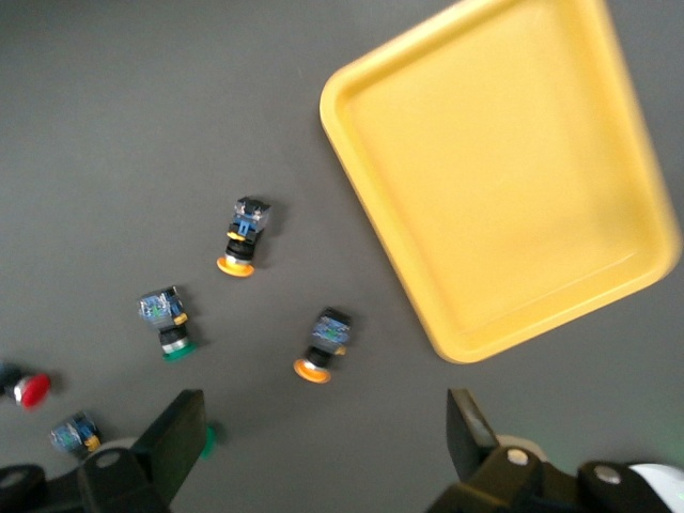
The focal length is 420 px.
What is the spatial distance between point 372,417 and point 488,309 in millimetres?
196

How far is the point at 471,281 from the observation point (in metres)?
0.46

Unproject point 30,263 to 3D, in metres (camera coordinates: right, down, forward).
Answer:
(-0.359, 0.006, 0.468)

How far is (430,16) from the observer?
389 millimetres

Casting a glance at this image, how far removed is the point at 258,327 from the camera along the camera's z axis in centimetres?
48.4

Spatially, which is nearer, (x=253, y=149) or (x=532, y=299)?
(x=253, y=149)

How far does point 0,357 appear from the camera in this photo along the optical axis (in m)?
0.50

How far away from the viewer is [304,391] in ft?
1.66

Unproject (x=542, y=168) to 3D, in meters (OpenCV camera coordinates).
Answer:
(0.203, -0.092, 0.423)

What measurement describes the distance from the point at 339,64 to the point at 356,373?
0.34m

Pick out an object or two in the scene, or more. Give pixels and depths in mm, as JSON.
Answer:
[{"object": "yellow tray", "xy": [501, 172], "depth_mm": 425}]

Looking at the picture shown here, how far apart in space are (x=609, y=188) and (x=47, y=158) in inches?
23.36

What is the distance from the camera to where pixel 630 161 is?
1.336 feet

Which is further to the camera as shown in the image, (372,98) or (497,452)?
(372,98)

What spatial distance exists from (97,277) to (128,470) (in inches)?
17.12

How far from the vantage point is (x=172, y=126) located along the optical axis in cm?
42.3

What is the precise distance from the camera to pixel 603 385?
0.49m

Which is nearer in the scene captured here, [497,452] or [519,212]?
[497,452]
